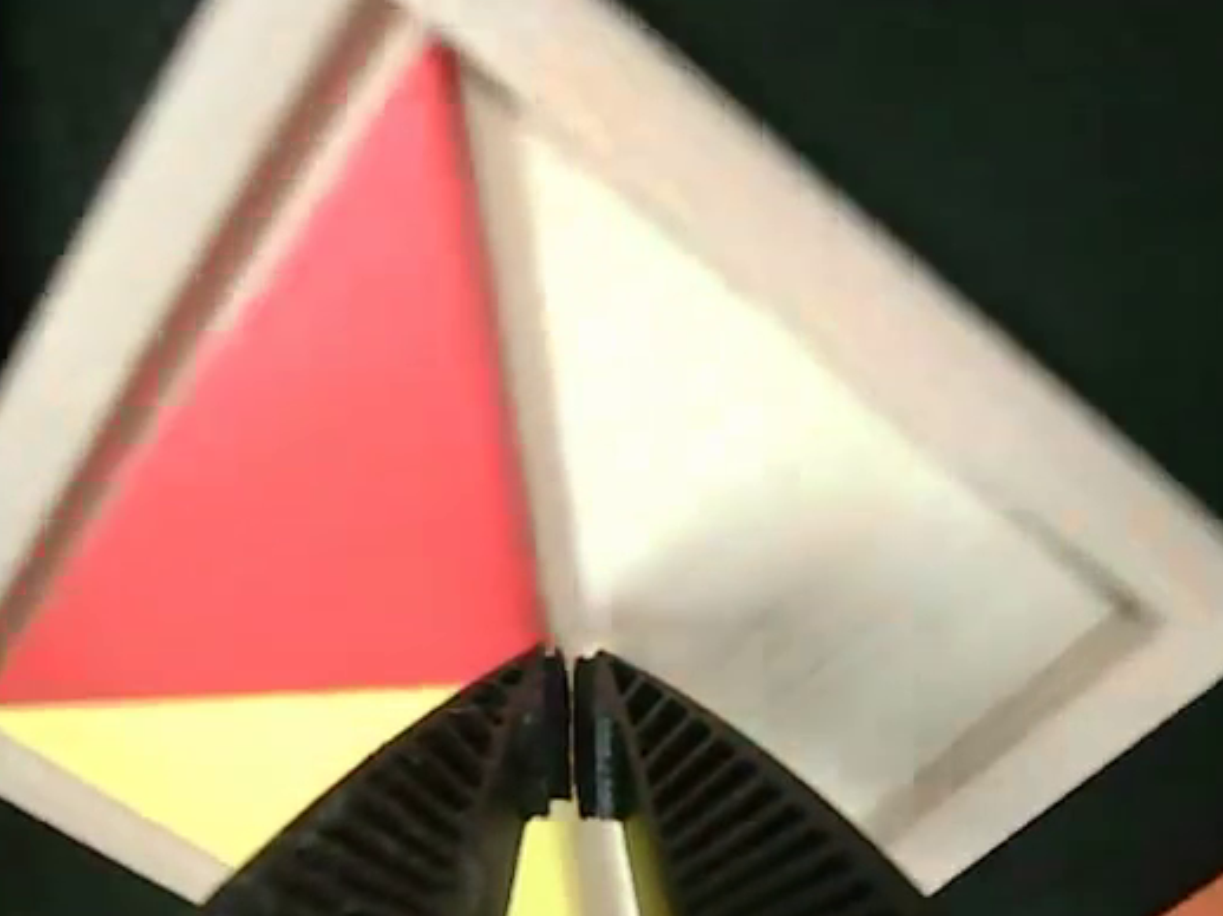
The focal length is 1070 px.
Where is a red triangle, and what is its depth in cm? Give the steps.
Position in the image: (293, 485)
Edges: (197, 367), (532, 583)
Apparent span = √((532 - 197)² + (583 - 367)²) = 399 px
Actual span ≈ 4.4 cm
Distance = focal length · actual span / apparent span = 1070 · 4.4 / 399 = 11.8 cm
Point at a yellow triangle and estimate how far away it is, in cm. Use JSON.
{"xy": [180, 761], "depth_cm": 14.3}
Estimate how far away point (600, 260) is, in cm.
11.3
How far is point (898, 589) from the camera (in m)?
0.13
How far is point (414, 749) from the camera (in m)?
0.11
